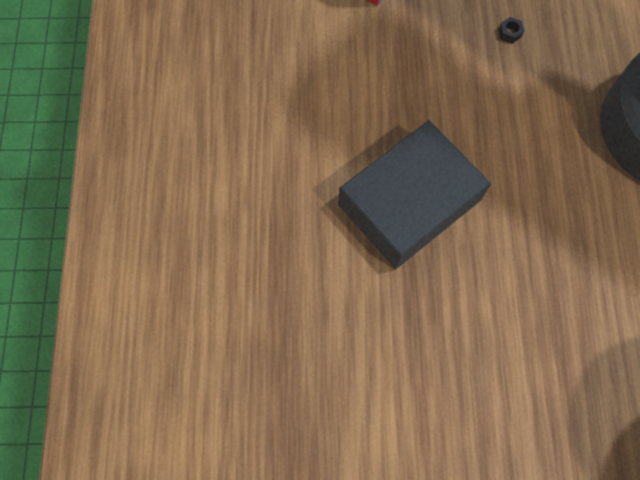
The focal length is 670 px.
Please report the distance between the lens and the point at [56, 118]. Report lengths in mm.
That's 1117 mm.
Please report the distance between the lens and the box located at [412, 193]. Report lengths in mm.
That's 349 mm.
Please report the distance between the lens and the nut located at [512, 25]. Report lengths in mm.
That's 409 mm.
